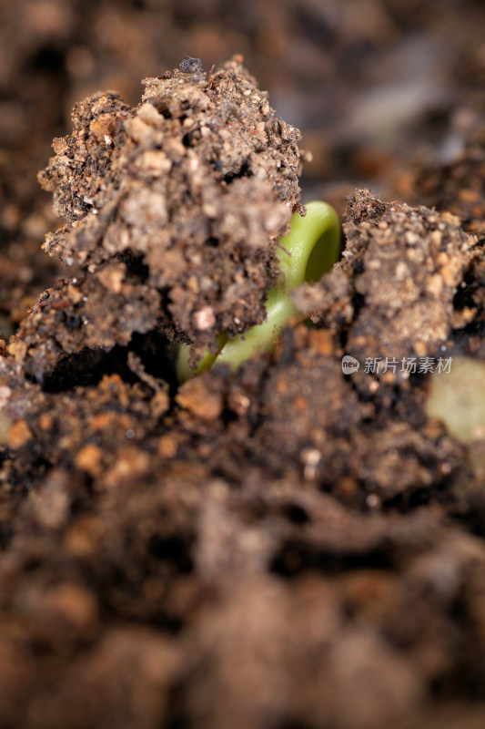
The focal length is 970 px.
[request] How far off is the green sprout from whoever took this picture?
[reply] About 2.7 inches.
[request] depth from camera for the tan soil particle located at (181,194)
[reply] About 2.4 inches.
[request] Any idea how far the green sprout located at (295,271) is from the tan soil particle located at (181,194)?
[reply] About 0.5 inches.
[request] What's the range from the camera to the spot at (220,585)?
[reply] About 2.0 inches.
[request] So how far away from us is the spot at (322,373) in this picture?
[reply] About 2.4 inches.
